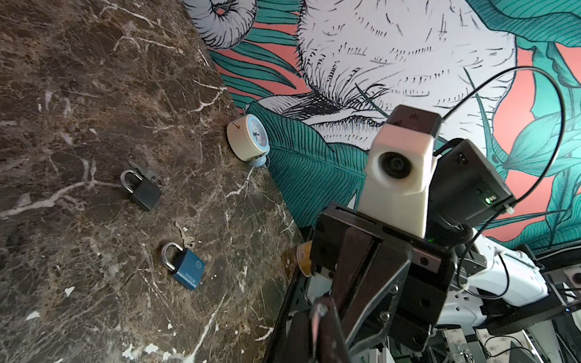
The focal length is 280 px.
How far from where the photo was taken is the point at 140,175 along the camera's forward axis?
372 millimetres

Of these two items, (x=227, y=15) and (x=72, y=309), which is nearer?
(x=72, y=309)

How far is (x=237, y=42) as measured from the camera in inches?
27.21

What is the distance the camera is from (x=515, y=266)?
0.361 m

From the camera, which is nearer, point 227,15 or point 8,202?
point 8,202

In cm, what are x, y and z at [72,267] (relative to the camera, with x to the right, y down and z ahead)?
(-19.9, 7.3, 27.6)

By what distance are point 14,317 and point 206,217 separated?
0.773 ft

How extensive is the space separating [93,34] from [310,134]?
463mm

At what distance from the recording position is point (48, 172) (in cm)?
28.5

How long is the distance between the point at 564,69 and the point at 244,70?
27.97 inches

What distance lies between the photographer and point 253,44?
26.84 inches

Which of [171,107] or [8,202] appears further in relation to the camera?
[171,107]

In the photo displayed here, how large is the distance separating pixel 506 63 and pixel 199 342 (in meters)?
0.733

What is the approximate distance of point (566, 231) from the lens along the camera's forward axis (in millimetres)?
635

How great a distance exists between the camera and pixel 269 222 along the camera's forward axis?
2.018 ft

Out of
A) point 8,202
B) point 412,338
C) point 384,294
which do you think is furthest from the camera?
point 8,202

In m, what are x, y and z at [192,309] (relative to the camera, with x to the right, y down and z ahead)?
(-0.123, 0.152, 0.375)

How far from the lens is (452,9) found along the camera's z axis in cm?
54.3

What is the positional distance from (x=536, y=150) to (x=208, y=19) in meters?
0.830

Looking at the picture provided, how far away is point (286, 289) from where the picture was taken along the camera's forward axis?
1.899ft

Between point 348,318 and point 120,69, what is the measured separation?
0.428 meters

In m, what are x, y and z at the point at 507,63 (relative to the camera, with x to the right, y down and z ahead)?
(0.463, -0.235, 0.545)

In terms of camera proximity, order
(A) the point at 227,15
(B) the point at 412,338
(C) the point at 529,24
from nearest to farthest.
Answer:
(B) the point at 412,338, (C) the point at 529,24, (A) the point at 227,15
